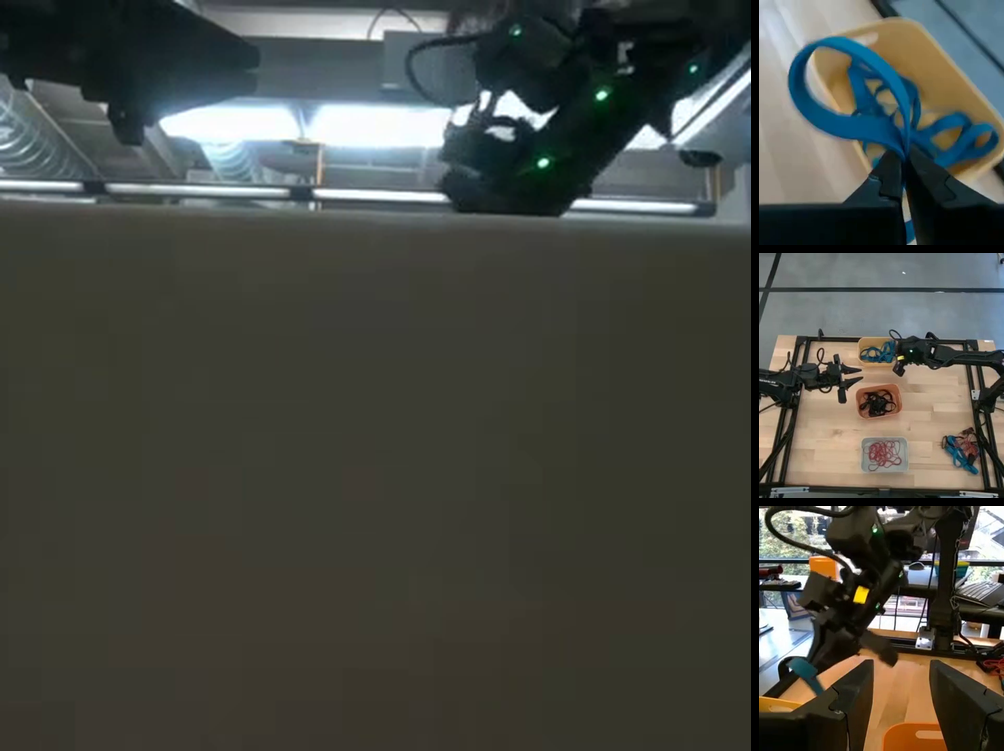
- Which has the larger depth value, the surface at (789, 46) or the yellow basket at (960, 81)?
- I think the surface at (789, 46).
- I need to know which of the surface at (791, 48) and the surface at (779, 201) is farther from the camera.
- My answer is the surface at (791, 48).
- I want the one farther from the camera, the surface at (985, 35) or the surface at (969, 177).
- the surface at (985, 35)
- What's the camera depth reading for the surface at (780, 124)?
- Maybe 27.5 cm.
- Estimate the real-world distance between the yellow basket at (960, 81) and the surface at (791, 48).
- Looks like 25.0 cm.
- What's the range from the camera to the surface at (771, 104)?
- 28.5 cm from the camera.
